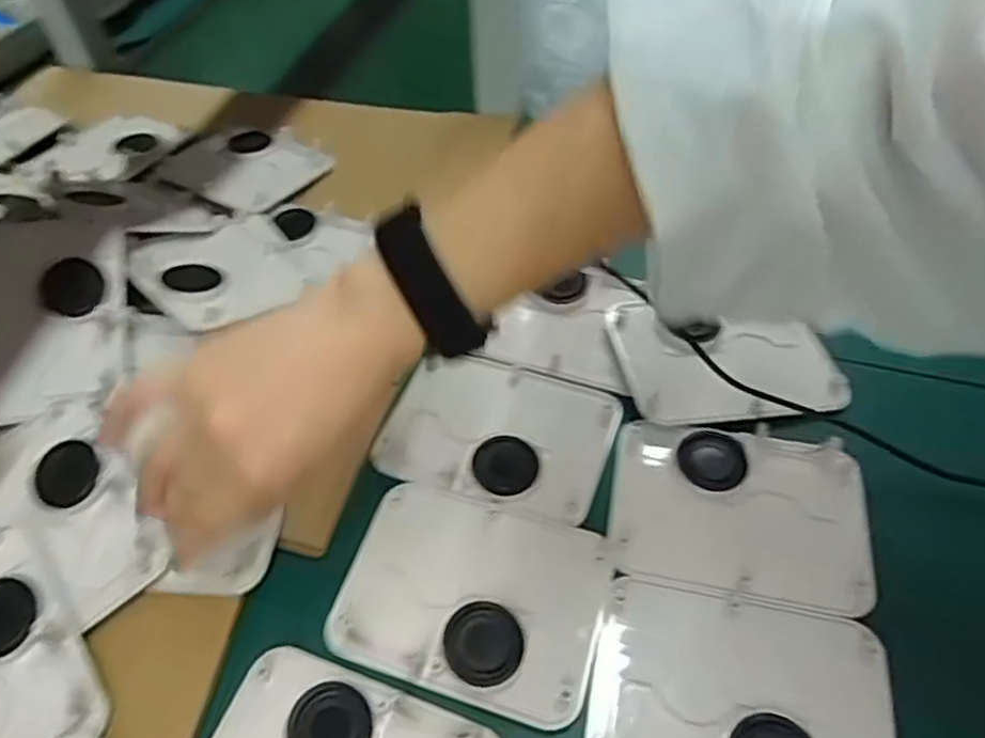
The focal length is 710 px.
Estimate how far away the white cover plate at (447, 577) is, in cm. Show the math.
Edges: (355, 555), (594, 639)
Actual span: about 12.6 cm
Span in the image = sqrt((594 - 355)^2 + (639 - 555)^2) = 253 px
Distance from the camera = focal length * actual span / span in the image = 710 * 12.6 / 253 = 35.4 cm
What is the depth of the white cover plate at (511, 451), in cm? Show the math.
Edges: (392, 408), (606, 467)
Actual span: about 13.0 cm
Span in the image = sqrt((606 - 392)^2 + (467 - 408)^2) = 222 px
Distance from the camera = focal length * actual span / span in the image = 710 * 13.0 / 222 = 41.6 cm
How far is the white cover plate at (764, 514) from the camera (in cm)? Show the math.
Edges: (609, 515), (871, 541)
Actual span: about 13.8 cm
Span in the image = sqrt((871 - 609)^2 + (541 - 515)^2) = 263 px
Distance from the camera = focal length * actual span / span in the image = 710 * 13.8 / 263 = 37.3 cm
